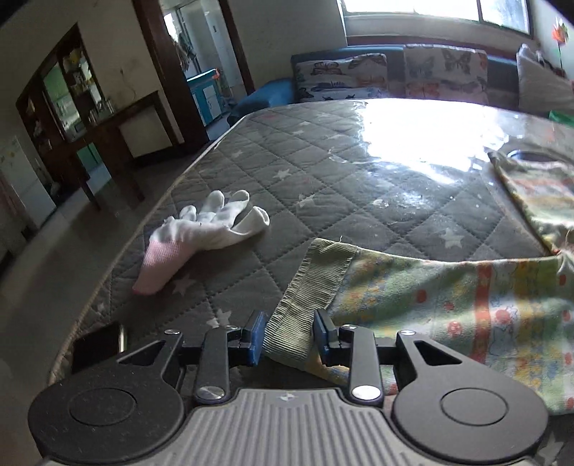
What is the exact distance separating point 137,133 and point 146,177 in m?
0.526

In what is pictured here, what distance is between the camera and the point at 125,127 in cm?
226.0

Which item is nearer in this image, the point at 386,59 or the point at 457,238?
the point at 457,238

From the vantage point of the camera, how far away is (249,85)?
182.7 cm

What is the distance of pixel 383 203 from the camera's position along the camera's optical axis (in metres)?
0.246

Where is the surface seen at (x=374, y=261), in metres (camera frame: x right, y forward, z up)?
(0.063, 0.190, -0.007)

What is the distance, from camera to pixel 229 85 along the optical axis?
10.626 feet

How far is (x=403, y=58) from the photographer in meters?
1.287

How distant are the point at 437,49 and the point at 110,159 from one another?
3200mm

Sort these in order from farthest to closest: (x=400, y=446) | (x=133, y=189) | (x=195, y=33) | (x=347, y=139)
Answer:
(x=195, y=33)
(x=133, y=189)
(x=347, y=139)
(x=400, y=446)

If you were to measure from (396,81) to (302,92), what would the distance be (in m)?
0.646

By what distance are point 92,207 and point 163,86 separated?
154.6 cm

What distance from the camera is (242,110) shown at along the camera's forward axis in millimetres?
1221

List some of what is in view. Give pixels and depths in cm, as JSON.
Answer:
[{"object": "ribbed cuff", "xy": [305, 305], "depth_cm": 17.5}]

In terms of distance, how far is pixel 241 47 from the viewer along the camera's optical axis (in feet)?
5.258

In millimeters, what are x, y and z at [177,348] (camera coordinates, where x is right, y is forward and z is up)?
(-38, 82, -33)

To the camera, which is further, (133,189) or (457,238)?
(133,189)

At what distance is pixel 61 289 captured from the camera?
4.881 ft
